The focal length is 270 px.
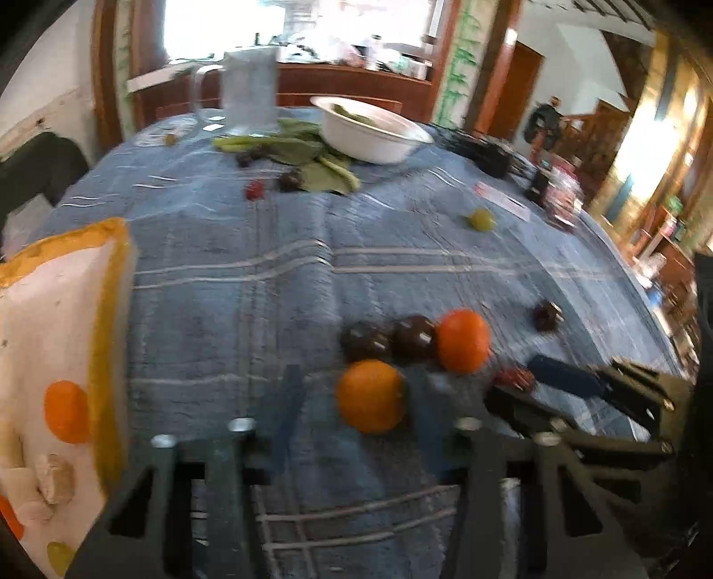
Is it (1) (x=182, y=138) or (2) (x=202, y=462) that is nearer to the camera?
(2) (x=202, y=462)

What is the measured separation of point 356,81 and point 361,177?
77.0 cm

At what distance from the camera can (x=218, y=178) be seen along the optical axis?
239mm

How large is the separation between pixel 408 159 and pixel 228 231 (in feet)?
0.840

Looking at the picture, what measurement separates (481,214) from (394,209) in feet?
0.284

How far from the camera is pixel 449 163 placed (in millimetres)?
347

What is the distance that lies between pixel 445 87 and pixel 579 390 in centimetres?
123.3

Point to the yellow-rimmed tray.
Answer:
[112, 312]

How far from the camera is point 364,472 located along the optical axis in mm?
105

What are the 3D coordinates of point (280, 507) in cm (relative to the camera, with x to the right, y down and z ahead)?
(-3.2, 8.9, 8.9)

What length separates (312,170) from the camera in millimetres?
263

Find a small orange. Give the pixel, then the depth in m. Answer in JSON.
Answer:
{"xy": [371, 397], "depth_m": 0.099}

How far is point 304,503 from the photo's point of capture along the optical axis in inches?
3.63

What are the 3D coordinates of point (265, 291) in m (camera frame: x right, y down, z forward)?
(-0.054, -0.005, 0.158)

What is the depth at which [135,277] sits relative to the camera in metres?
0.150

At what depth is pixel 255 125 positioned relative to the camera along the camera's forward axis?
291mm

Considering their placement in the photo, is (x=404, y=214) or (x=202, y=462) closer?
(x=202, y=462)

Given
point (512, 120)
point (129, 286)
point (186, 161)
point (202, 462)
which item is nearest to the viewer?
point (202, 462)

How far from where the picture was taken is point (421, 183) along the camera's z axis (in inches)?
11.09
